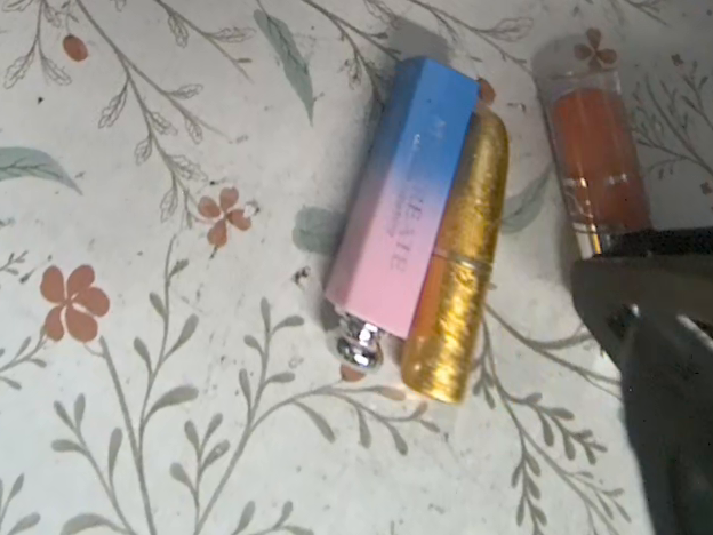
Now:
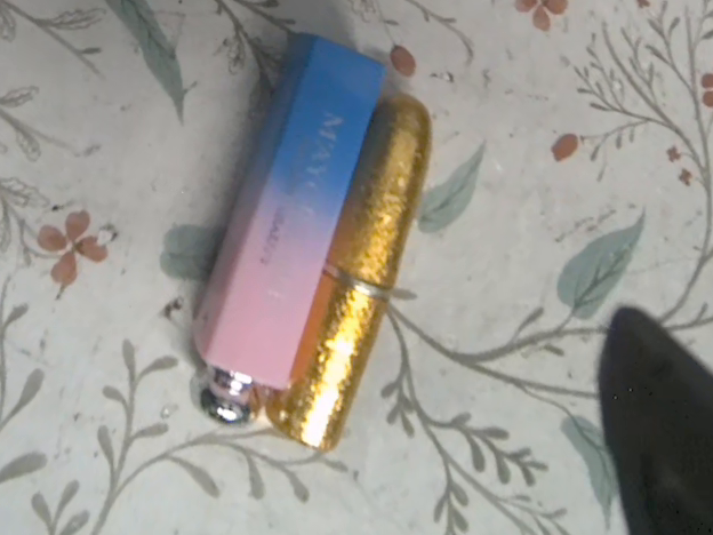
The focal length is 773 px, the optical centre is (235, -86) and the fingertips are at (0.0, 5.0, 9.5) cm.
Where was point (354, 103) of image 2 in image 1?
[456, 111]
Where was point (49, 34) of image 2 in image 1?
[213, 45]
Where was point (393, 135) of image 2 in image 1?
[485, 142]
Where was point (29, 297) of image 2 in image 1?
[189, 254]
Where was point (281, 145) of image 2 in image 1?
[400, 140]
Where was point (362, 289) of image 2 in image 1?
[468, 265]
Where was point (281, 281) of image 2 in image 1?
[404, 250]
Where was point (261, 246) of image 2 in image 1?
[387, 219]
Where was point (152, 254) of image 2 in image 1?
[286, 228]
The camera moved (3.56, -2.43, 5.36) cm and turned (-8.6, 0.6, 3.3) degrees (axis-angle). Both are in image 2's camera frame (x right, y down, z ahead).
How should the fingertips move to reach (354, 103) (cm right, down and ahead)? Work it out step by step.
Same point in image 1: (456, 111)
Lens distortion: small
Without the rotation = (456, 111) rotated by (8.6, -0.6, -3.3) degrees = (449, -22)
Disparity in y = -22 - 103 = -125 px
Pixels from centre = -22 - (-86) = 64 px
Depth = (focal length * move down - pixels from centre * move ahead) / disparity = (773 * (-2.43) - 64 * 5.36) / (-125) = (-1878.39 - 343.04) / (-125) = -2221.43 / (-125) = 17.8 cm
Right of the camera ≈ 2.7 cm
Down from the camera ≈ 4.1 cm
From the fingertips = (right, down, depth) - fingertips = (2.7, 4.1, 17.8) - (0.0, 5.0, 9.5) = (2.7, -0.9, 8.3) cm
If I closed now, would that point be between the fingertips? no
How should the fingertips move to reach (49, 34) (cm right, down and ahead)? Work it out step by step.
Same point in image 1: (213, 45)
Lens distortion: small
Without the rotation = (213, 45) rotated by (8.6, -0.6, -3.3) degrees = (209, -71)
Disparity in x = 209 - 49 = 160 px
Pixels from centre = 209 - 235 = -26 px
Depth = (focal length * move right - pixels from centre * move ahead) / disparity = (773 * 3.56 - (-26) * 5.36) / 160 = (2751.88 - (-139.36)) / 160 = 2891.24 / 160 = 18.1 cm
Right of the camera = (x - centre x) * depth / focal length = (49 - 235) * 18.1 / 773 = -4.4 cm
Down from the camera = (y - centre y) * depth / focal length = (34 - (-86)) * 18.1 / 773 = 2.8 cm
From the fingertips = (right, down, depth) - fingertips = (-4.4, 2.8, 18.1) - (0.0, 5.0, 9.5) = (-4.4, -2.2, 8.6) cm
If I closed now, would that point be between the fingertips? no
